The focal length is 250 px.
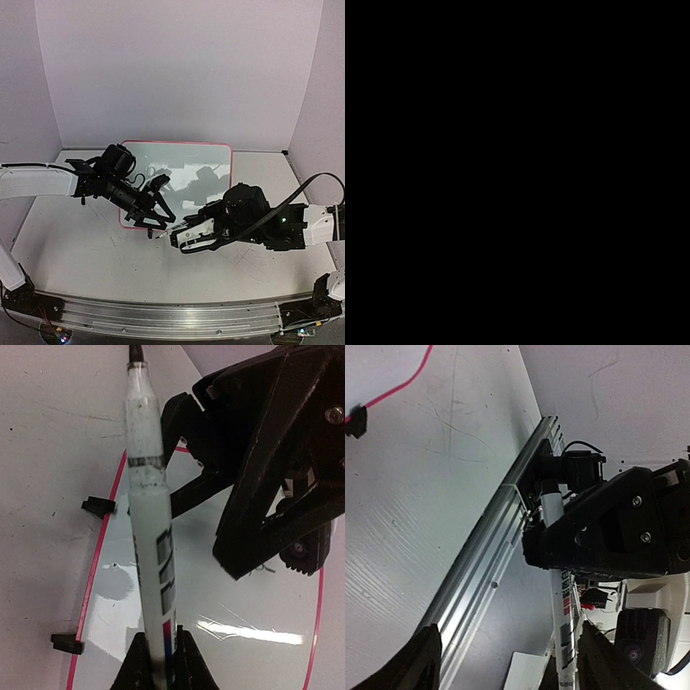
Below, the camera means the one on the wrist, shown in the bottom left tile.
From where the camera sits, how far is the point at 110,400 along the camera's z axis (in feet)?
1.051

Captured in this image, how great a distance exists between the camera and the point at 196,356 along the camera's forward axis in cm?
56.6

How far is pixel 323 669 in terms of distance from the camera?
461 millimetres

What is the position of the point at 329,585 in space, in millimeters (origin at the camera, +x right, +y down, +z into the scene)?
(410, 175, 540)

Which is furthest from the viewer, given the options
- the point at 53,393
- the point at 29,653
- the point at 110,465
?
the point at 110,465

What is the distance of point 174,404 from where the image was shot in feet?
0.409

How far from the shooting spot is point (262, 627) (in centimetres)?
24.7

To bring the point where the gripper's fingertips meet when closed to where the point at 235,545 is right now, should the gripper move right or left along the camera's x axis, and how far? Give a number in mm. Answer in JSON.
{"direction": "right", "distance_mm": 22}

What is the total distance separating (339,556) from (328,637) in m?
0.215

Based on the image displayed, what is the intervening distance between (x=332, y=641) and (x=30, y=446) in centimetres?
72.1

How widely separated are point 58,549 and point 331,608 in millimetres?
627

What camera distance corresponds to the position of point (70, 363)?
0.259 m

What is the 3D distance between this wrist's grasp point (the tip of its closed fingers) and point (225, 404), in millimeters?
121

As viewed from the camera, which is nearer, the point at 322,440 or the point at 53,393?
the point at 322,440

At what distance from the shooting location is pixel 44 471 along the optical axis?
236mm

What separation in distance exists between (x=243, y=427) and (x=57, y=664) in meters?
0.296

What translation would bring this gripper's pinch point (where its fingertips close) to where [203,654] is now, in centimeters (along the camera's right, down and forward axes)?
(3.6, 9.4, 14.1)

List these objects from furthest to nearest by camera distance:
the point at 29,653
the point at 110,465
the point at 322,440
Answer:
1. the point at 110,465
2. the point at 29,653
3. the point at 322,440

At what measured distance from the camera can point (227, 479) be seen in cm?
15.1

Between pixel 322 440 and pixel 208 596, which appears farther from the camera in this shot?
pixel 208 596

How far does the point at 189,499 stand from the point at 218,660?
193mm

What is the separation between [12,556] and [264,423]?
9.21 inches

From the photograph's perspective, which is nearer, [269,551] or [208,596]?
[269,551]

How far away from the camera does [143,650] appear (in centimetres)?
7.7

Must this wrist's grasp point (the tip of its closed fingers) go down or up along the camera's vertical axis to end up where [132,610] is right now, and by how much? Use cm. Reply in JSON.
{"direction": "down", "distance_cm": 4.6}

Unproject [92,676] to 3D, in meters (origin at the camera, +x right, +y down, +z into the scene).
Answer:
(-0.082, 0.168, 0.214)

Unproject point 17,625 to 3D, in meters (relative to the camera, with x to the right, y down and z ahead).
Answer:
(-0.153, 0.107, 0.196)
